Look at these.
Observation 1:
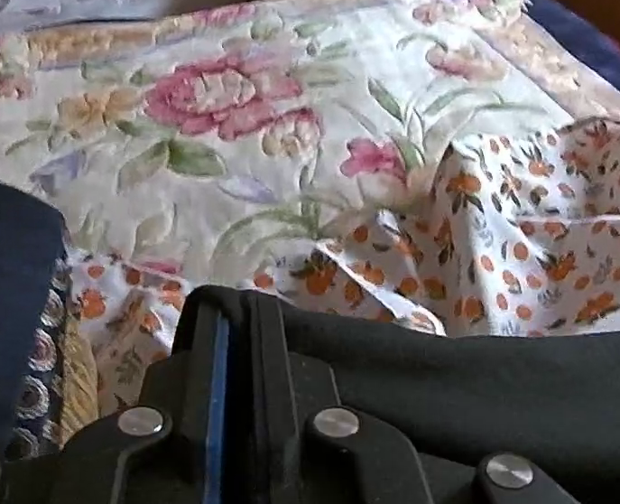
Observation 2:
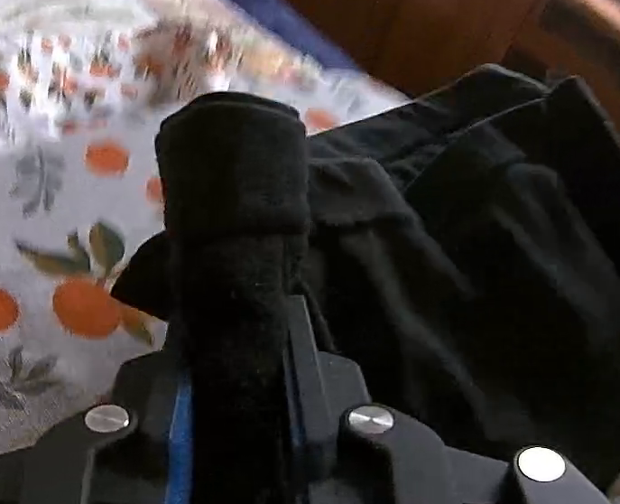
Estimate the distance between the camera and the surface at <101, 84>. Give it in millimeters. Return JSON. {"answer_mm": 639}
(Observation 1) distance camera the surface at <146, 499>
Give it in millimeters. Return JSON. {"answer_mm": 70}
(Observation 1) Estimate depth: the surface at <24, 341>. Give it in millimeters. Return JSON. {"answer_mm": 134}
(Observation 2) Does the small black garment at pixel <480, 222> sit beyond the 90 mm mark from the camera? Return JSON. {"answer": true}
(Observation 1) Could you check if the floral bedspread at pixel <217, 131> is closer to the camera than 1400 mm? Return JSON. {"answer": true}
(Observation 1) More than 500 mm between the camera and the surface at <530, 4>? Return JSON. {"answer": true}
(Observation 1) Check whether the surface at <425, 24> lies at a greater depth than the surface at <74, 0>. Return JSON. {"answer": false}
